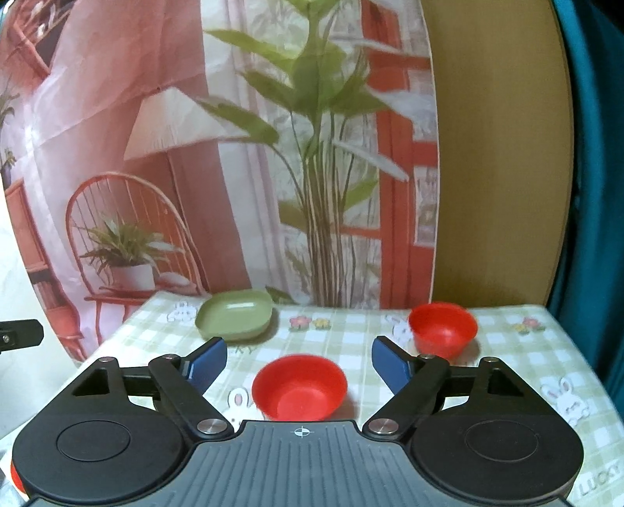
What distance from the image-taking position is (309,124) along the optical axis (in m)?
0.45

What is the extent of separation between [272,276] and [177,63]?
48.5 centimetres

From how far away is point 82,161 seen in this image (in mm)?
513

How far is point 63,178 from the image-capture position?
0.54 metres

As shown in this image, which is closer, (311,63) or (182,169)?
(311,63)

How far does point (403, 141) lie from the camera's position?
0.43 m

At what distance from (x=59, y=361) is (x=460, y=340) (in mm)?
1422

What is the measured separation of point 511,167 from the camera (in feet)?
1.34

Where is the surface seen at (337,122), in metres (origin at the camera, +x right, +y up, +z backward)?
(0.065, 0.249, -0.437)

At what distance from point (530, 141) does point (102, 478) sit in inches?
25.24

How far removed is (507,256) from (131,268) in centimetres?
88.3

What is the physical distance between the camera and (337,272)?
23.09 inches

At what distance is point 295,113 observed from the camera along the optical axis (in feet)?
1.45

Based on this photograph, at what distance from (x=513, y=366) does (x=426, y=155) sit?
1.242 feet

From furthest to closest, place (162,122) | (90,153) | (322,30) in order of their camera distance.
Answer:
(90,153), (162,122), (322,30)

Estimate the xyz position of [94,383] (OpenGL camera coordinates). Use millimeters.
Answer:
(-64, -35, -71)

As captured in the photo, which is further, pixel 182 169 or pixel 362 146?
pixel 182 169

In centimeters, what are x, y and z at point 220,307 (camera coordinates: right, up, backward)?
(-16.0, -7.3, -58.5)

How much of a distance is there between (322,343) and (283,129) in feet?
1.22

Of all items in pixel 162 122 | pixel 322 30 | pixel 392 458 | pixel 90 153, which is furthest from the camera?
pixel 90 153

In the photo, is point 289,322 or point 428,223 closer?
point 428,223

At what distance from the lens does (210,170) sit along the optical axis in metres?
0.51

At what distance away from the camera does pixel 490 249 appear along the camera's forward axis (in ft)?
1.60
